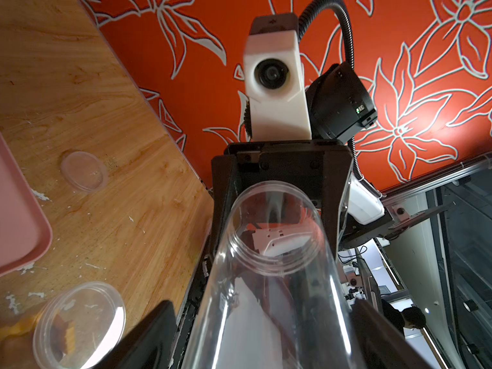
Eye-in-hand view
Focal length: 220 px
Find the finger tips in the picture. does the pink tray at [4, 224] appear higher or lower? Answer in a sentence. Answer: In the picture, the pink tray at [4, 224] appears higher than the finger tips.
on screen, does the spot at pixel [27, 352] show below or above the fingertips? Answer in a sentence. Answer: The spot at pixel [27, 352] appears below the fingertips in the picture.
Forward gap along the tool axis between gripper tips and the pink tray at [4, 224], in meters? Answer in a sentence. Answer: Projected onto the approach axis, the distance from the fingertips to the pink tray at [4, 224] comes to 0.139 meters.
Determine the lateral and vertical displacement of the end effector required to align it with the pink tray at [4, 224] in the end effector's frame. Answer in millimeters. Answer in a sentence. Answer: It's 292 millimeters to the left and 59 millimeters down in the gripper's frame.
